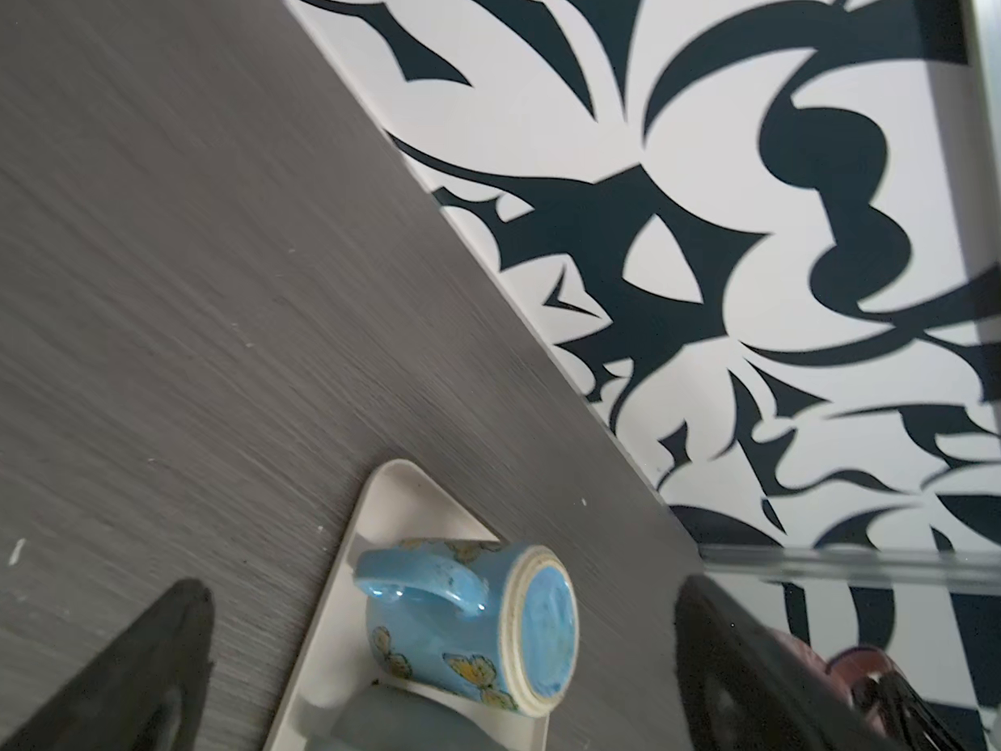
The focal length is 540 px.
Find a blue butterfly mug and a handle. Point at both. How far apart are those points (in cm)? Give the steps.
Blue butterfly mug: at (469, 610), depth ≈ 30.0 cm
Handle: at (394, 570), depth ≈ 30.7 cm
Offset across the image ≈ 4.6 cm
Depth offset = 30.7 - 30.0 = 0.7 cm
Total distance = sqrt(offset across the image^2 + depth offset^2) = sqrt(4.6^2 + 0.7^2) = 4.7 cm
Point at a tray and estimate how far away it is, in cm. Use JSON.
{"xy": [404, 506], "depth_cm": 40.3}
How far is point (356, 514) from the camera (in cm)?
36.2
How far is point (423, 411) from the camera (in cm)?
44.5
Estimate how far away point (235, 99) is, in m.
0.369
